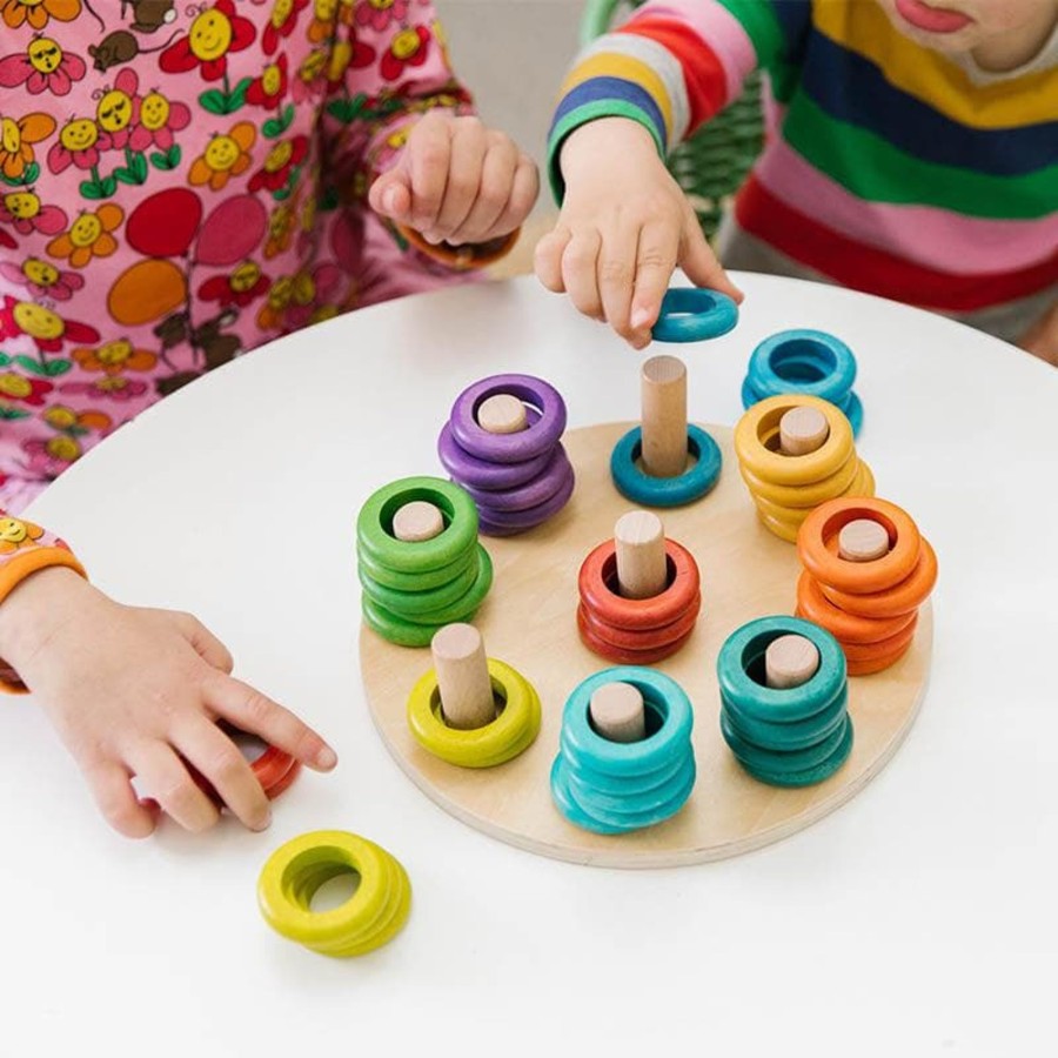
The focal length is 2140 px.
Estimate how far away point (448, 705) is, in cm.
76.3
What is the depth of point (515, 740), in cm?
76.5
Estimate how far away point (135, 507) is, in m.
0.886
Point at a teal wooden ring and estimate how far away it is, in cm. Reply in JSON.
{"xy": [774, 698], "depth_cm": 72.4}
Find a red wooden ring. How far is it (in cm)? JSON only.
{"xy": [637, 608], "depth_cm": 77.5}
